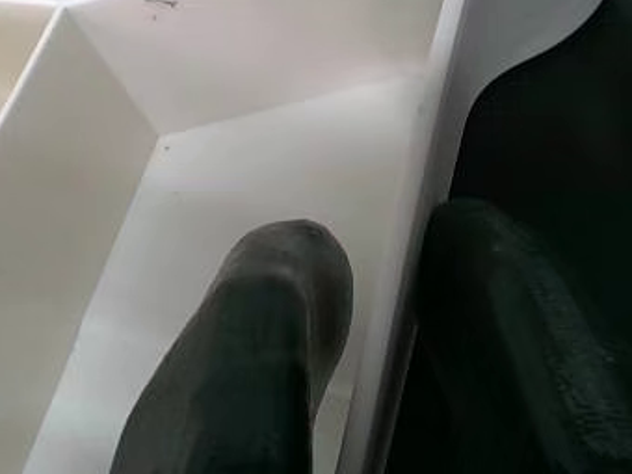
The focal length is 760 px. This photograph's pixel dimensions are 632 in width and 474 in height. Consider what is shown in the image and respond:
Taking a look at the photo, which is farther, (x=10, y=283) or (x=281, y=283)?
(x=10, y=283)

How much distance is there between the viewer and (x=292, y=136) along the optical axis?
14.9cm

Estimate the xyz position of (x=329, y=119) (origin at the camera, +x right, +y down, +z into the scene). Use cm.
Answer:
(0.3, -2.3, 14.8)

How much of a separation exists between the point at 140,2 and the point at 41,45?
0.73 inches

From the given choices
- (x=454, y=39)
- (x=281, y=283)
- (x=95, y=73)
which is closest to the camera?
(x=281, y=283)

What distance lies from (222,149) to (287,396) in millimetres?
96

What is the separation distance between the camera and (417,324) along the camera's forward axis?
0.096m

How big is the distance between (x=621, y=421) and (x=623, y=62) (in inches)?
4.35

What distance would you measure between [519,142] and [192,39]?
0.221ft

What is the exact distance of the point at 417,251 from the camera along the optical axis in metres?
0.089

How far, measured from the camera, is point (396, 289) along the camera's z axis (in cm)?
8.1

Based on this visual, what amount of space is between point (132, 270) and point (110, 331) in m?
0.013

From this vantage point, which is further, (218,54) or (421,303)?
(218,54)

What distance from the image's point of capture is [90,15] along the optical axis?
13.2cm

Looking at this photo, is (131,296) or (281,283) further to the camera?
(131,296)

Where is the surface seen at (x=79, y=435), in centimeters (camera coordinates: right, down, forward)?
(-4.2, 3.5, 13.4)

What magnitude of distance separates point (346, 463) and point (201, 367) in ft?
0.064

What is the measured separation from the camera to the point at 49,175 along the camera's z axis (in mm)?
132

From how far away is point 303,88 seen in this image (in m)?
0.148

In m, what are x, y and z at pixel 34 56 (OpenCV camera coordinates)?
(-0.049, -0.031, 0.126)

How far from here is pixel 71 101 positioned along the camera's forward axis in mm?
135

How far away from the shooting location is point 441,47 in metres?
0.105

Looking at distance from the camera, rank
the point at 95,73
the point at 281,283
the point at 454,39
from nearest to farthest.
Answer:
1. the point at 281,283
2. the point at 454,39
3. the point at 95,73
